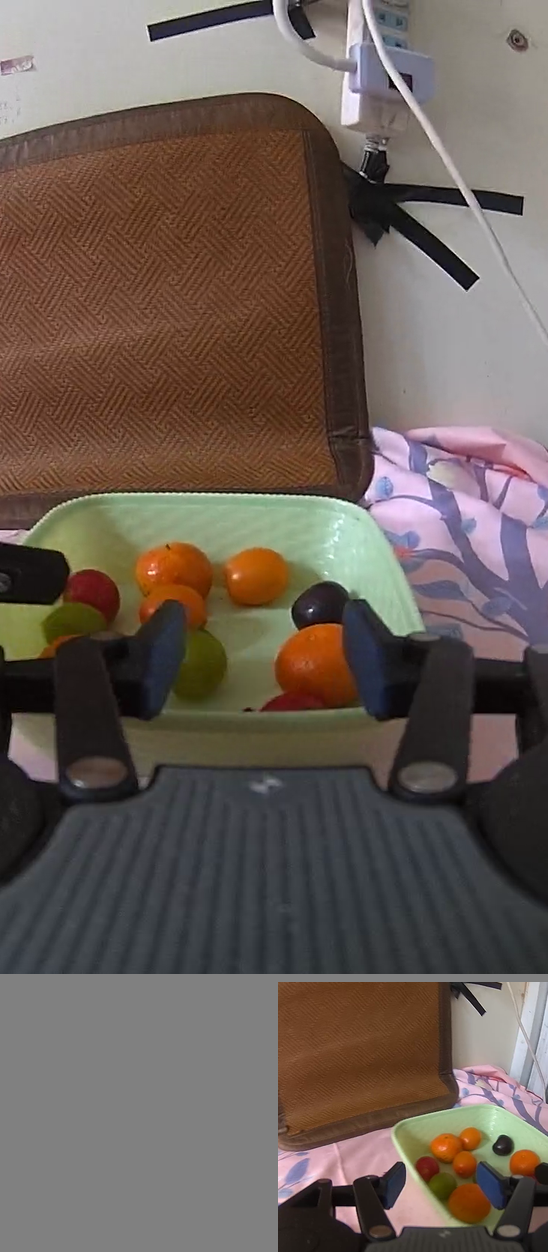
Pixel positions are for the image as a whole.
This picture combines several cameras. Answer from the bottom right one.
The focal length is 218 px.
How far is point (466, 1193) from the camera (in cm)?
19.3
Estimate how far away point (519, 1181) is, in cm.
9.9
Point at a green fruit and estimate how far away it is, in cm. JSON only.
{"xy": [443, 1185], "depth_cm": 20.6}
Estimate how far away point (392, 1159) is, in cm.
27.2
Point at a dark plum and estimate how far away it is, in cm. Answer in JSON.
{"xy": [502, 1145], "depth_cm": 28.1}
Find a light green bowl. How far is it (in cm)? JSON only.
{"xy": [397, 1133], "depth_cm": 24.2}
